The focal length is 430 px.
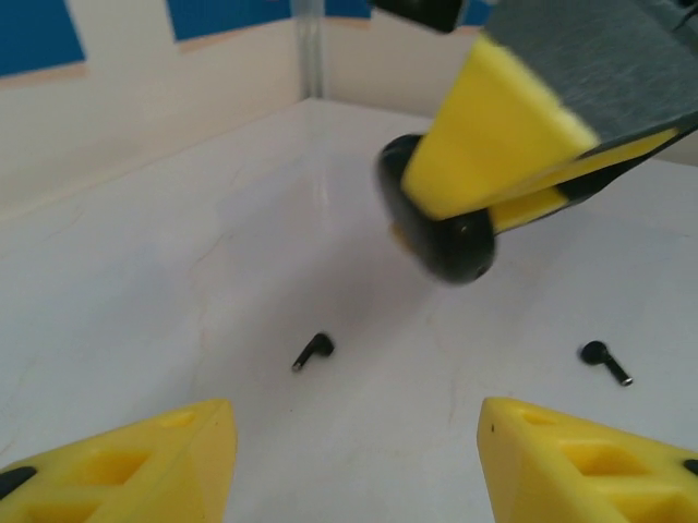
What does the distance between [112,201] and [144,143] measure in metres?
0.14

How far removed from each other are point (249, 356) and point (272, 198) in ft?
0.75

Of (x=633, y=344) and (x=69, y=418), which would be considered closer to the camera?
(x=69, y=418)

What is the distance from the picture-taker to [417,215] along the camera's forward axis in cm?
12.0

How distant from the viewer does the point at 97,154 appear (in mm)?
537

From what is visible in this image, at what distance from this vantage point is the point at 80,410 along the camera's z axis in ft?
0.86

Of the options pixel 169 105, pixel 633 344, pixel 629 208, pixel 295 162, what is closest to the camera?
pixel 633 344

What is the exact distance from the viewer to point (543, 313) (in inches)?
12.57

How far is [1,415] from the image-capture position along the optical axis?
0.26m

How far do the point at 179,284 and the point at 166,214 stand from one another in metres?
0.13

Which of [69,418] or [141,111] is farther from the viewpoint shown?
[141,111]

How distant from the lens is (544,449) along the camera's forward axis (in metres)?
0.07

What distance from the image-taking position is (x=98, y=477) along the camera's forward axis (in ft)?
0.22

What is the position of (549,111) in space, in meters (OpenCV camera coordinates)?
(0.041, -0.031, 0.087)

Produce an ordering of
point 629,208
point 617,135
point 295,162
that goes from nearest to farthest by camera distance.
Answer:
point 617,135 < point 629,208 < point 295,162

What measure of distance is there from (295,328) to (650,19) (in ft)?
0.88

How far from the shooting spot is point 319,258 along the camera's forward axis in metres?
0.38

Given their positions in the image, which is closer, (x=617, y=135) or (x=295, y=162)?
(x=617, y=135)

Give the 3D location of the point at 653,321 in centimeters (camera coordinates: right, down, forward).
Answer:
(22.1, 4.4, 30.9)

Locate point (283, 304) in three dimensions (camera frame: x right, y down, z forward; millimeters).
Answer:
(-52, 34, 335)

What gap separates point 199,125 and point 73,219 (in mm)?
263

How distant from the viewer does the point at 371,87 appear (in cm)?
77.1

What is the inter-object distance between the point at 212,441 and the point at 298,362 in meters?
0.21
